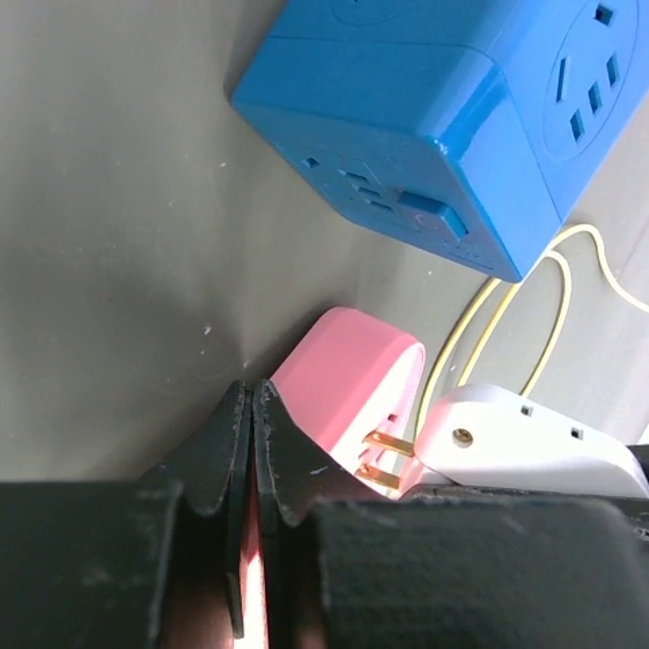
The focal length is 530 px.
Q1. In an unaltered print of this photo, which half, left or right, should you tell a friend to check for the white plug?
A1. right

Q2. If the image centre were the origin and the x-axis pointed left, would the blue cube socket's x value be negative or positive?
A2. negative

Q3. If the blue cube socket and the white plug swapped places, would the blue cube socket look smaller to the camera afterward?
A3. yes

Q4. Does `assert z(the blue cube socket) <= z(the white plug)` pass, with z the distance along the camera's optical axis?
A4. yes

